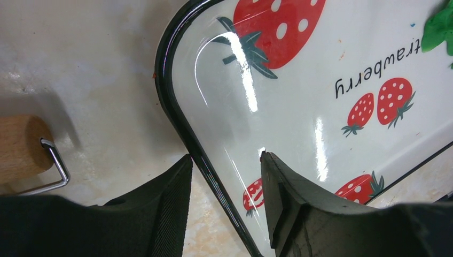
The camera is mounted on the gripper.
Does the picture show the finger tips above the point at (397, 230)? Yes.
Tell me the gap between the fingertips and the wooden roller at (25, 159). Approx. 10.1 cm.
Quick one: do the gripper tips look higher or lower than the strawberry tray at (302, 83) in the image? Lower.
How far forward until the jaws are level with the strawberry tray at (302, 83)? Approx. 5.1 cm.
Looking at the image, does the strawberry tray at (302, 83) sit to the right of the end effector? Yes.
